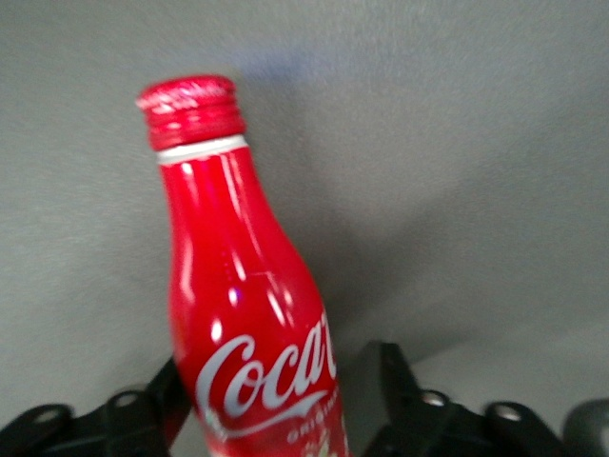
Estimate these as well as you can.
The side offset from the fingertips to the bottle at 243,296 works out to 0.3 inches left.
